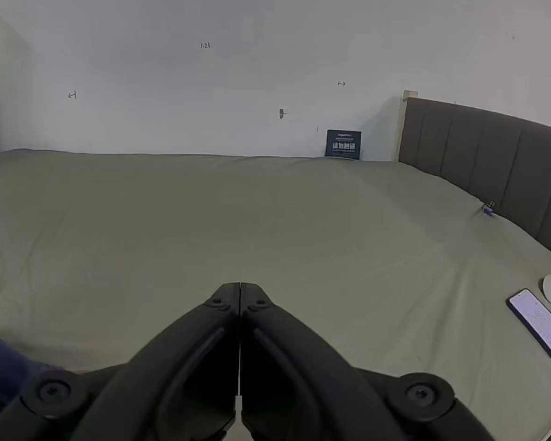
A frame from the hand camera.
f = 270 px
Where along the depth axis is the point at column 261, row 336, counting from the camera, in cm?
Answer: 7.9
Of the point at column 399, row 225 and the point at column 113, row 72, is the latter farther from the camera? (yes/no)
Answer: Yes.
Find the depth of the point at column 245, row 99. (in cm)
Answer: 101.7
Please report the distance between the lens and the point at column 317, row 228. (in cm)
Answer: 57.2
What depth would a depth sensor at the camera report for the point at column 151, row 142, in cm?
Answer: 103.2
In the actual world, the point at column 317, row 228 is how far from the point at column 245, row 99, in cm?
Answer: 71.7
